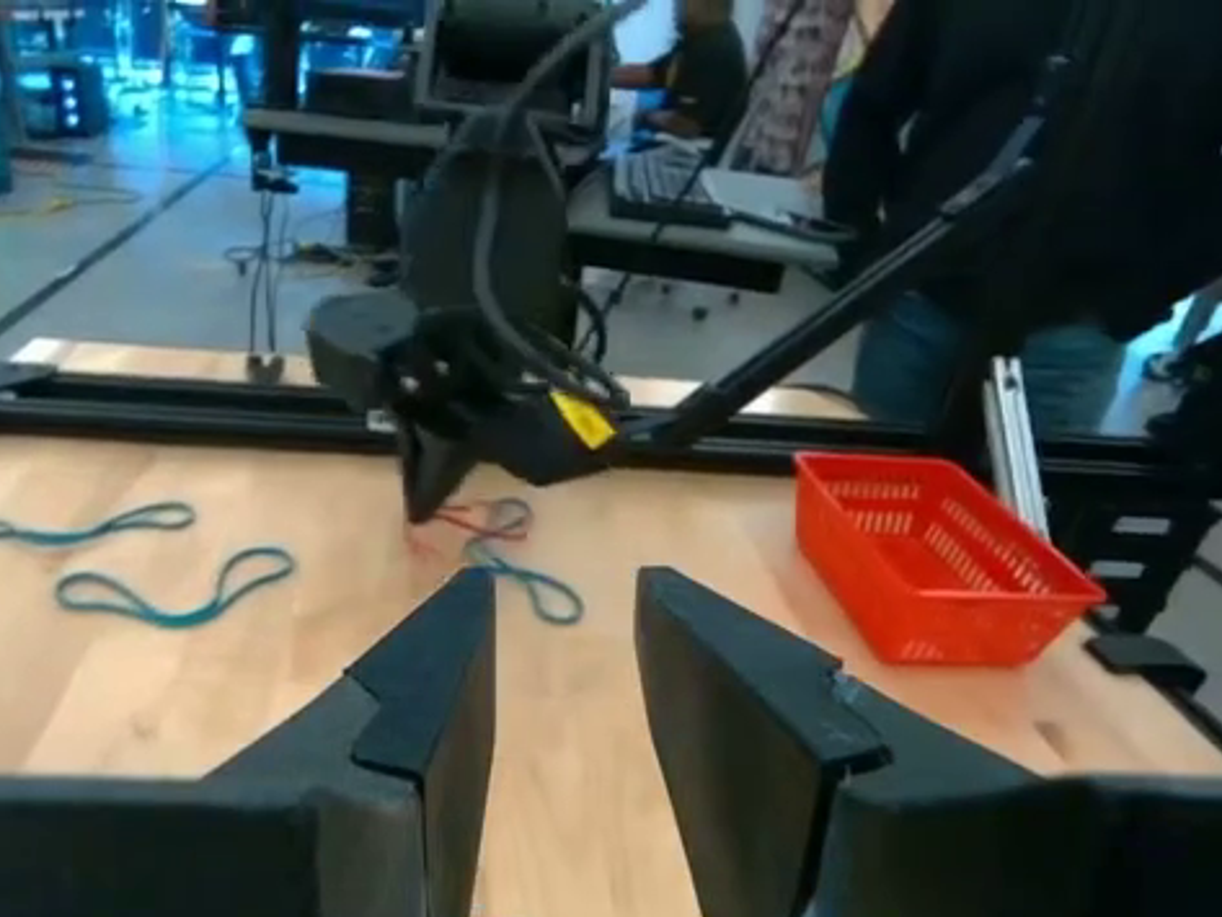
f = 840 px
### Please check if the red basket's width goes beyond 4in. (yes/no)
yes

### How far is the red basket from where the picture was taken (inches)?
21.8in

